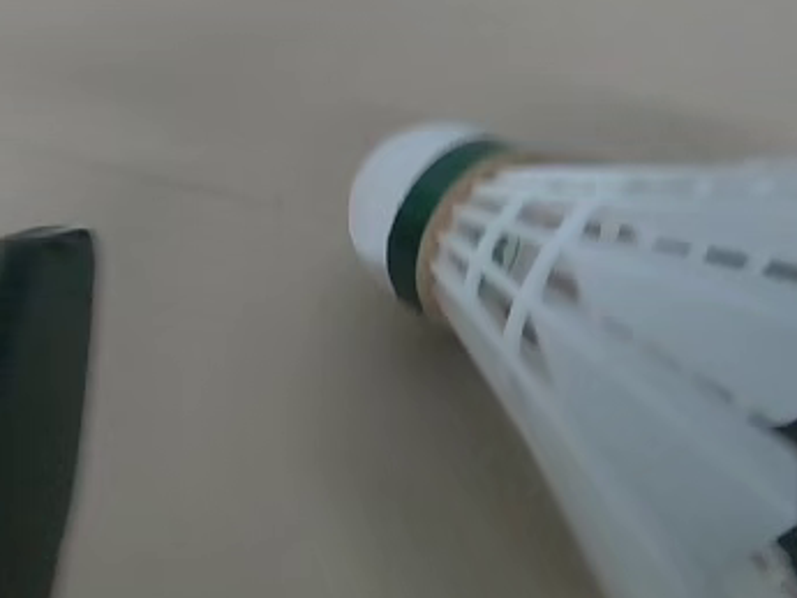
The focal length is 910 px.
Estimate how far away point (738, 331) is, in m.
0.075
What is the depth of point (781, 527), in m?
0.071
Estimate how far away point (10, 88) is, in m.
0.179
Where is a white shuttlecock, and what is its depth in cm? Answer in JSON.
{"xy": [652, 312], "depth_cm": 8.4}
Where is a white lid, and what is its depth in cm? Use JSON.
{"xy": [405, 155], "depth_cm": 12.6}
